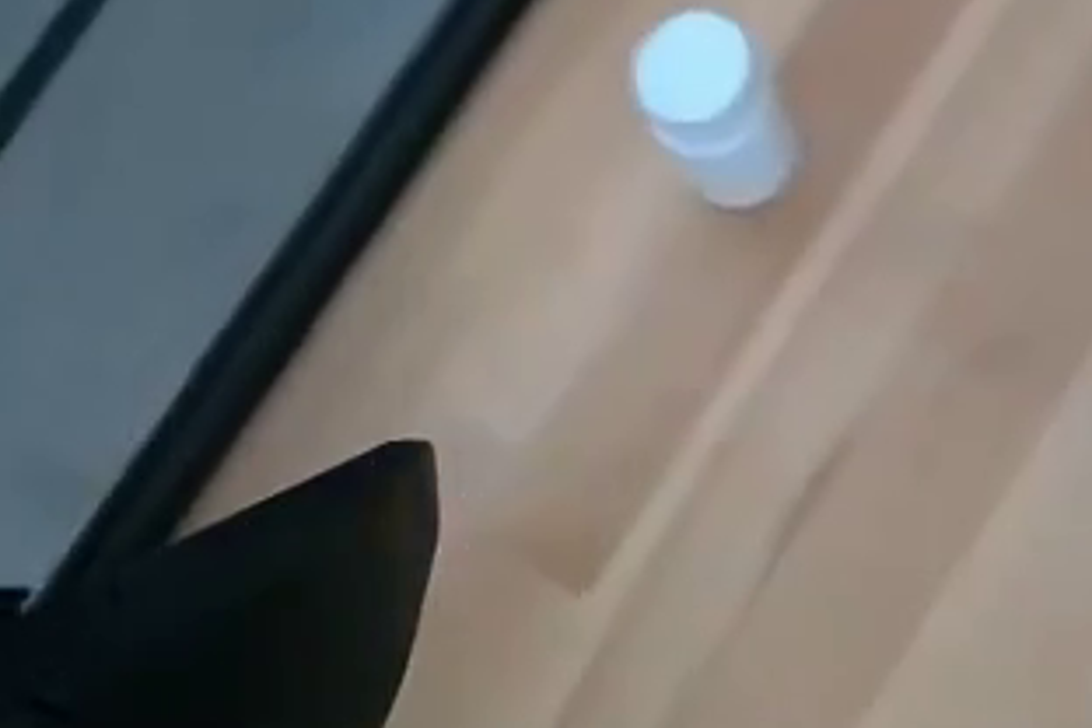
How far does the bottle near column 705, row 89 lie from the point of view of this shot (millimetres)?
336 millimetres.
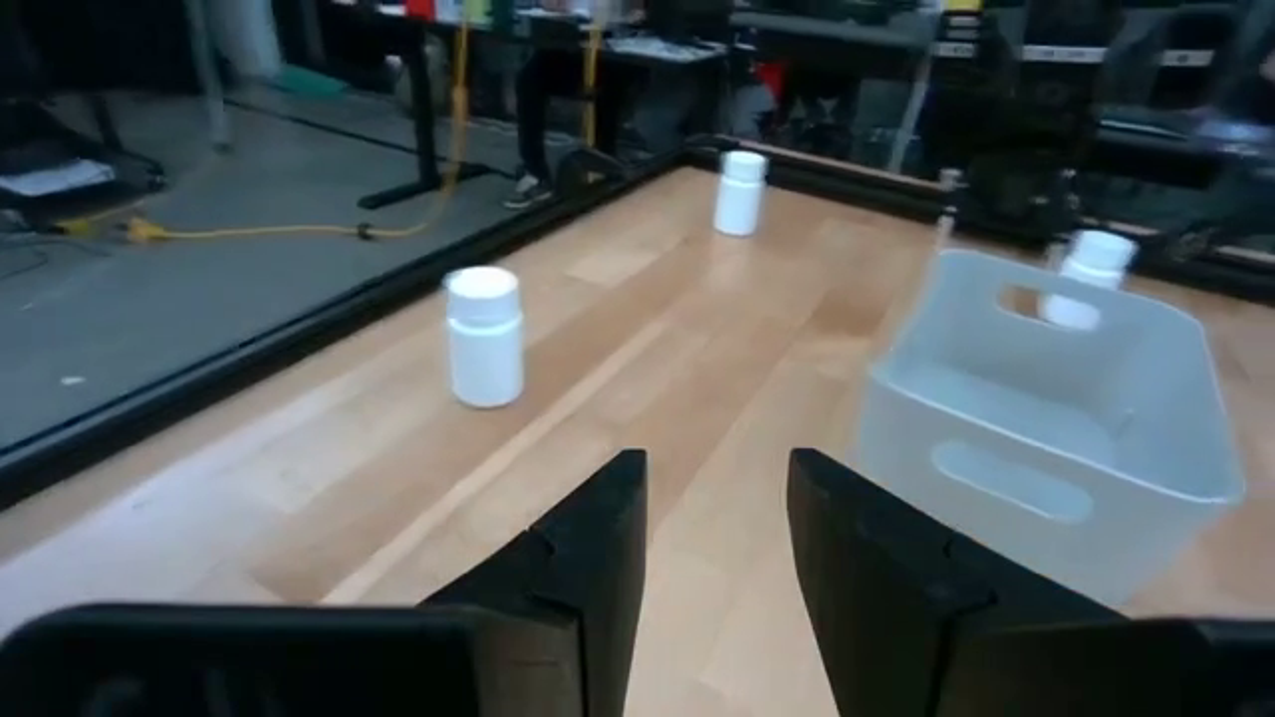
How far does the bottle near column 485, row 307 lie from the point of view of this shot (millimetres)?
335 millimetres.
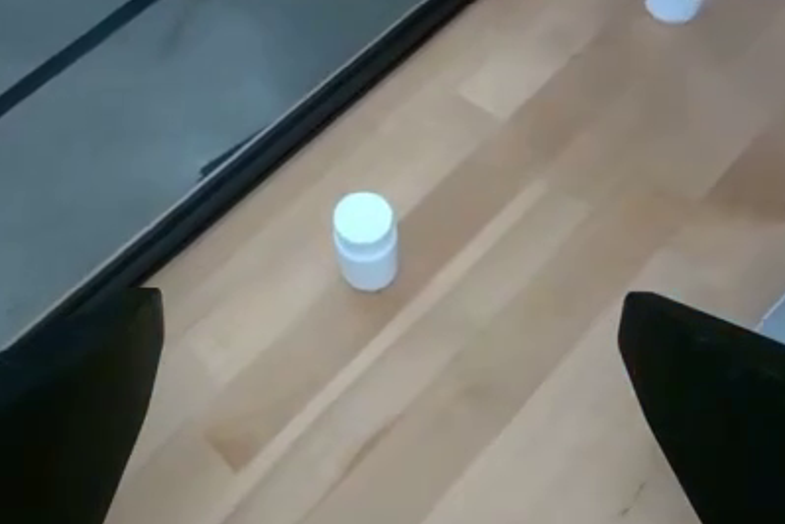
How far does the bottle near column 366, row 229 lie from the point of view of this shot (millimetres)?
385 millimetres.
